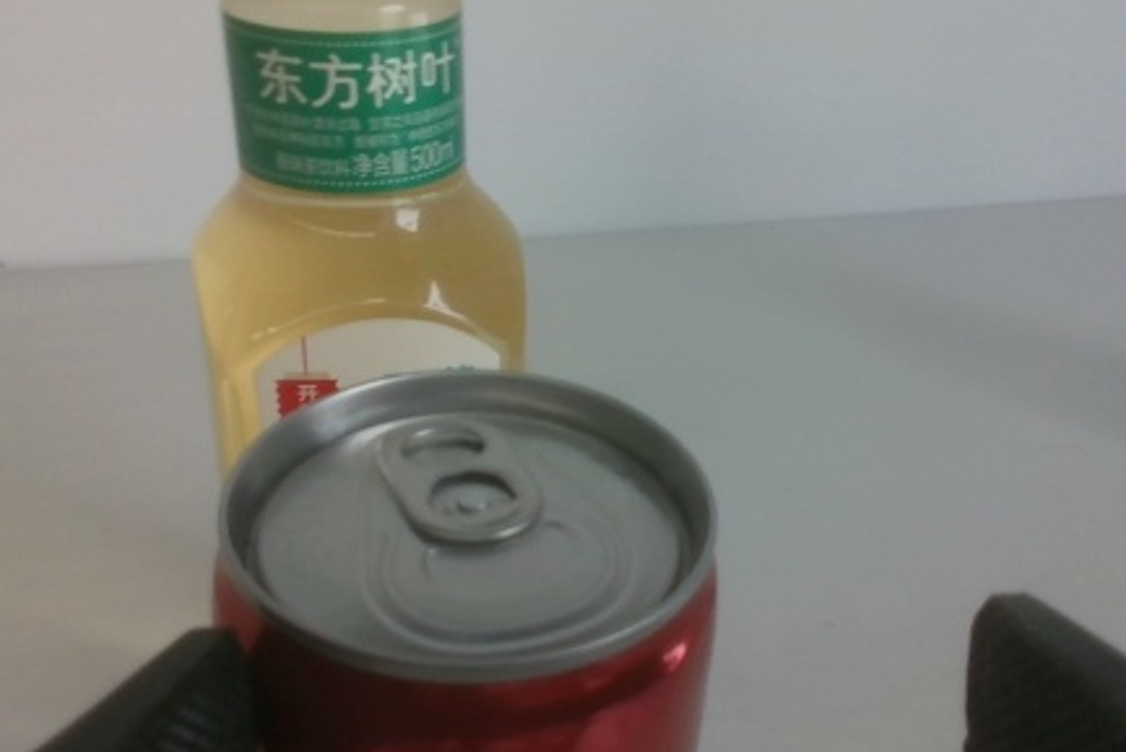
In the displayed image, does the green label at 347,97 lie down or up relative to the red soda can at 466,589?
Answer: up
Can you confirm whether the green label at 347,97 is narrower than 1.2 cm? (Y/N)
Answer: N
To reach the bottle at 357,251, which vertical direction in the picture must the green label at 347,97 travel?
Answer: down
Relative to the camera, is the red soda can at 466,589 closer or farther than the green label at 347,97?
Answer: closer
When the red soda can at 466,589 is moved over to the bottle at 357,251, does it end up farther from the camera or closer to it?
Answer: farther
